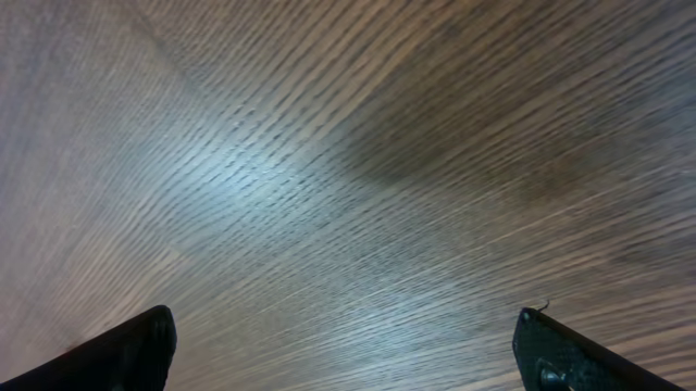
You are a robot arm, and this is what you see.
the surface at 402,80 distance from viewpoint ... 0.110 metres
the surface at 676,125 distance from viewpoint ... 0.092 metres
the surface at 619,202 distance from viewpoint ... 0.103 metres
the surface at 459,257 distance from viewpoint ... 0.128 metres
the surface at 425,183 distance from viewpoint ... 0.121 metres
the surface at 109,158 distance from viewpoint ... 0.167 metres
